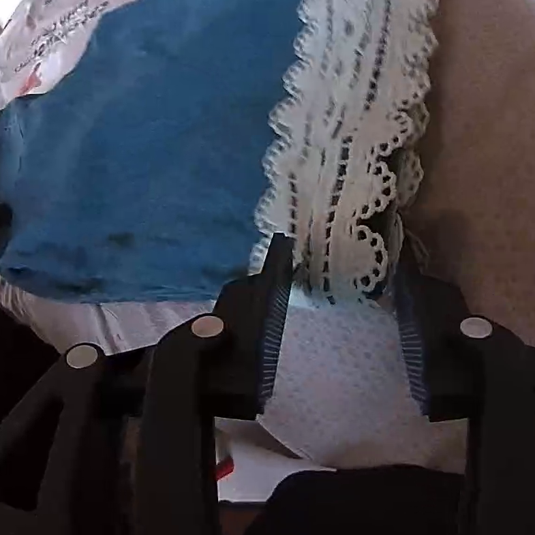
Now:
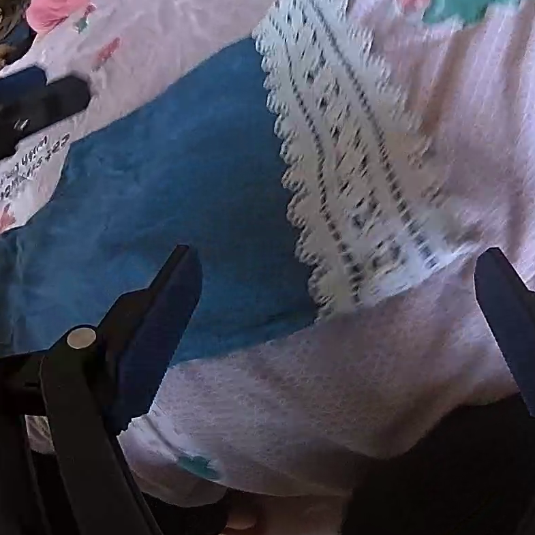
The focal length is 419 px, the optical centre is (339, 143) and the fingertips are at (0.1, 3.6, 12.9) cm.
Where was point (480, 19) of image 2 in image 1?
out of view
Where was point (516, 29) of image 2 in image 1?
out of view
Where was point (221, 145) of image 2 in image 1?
[240, 48]
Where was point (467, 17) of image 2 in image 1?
out of view
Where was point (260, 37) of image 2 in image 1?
out of view
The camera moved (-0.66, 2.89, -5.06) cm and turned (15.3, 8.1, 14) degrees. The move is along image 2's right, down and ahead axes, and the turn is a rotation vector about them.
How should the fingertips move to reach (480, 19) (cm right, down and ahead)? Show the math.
Match in image 1: out of view, so can't triangulate
Estimated depth ≈ 19.6 cm
Right of the camera ≈ 7.1 cm
Down from the camera ≈ -6.2 cm
From the fingertips = (right, down, depth) - fingertips = (7.1, -6.2, 19.6) - (0.1, 3.6, 12.9) = (7.0, -9.8, 6.7) cm
Would the fingertips close on that exact spot? no
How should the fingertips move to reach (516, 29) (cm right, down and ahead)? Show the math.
Match in image 1: out of view, so can't triangulate
Estimated depth ≈ 18.3 cm
Right of the camera ≈ 8.5 cm
Down from the camera ≈ -5.5 cm
From the fingertips = (right, down, depth) - fingertips = (8.5, -5.5, 18.3) - (0.1, 3.6, 12.9) = (8.4, -9.1, 5.4) cm
Would the fingertips close on that exact spot? no
